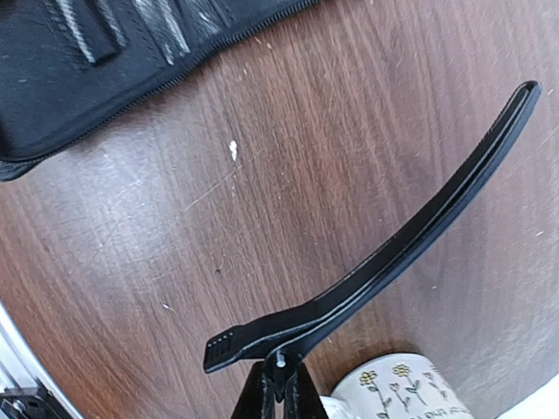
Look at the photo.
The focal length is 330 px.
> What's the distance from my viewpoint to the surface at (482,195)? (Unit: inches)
~7.0 inches.
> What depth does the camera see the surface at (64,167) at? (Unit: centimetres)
~14.1 centimetres.
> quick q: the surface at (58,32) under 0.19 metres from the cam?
Yes.
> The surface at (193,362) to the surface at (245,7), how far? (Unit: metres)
~0.199 metres.
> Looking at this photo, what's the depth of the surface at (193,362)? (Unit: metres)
~0.183 metres.
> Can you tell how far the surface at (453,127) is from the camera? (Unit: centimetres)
~16.3 centimetres.
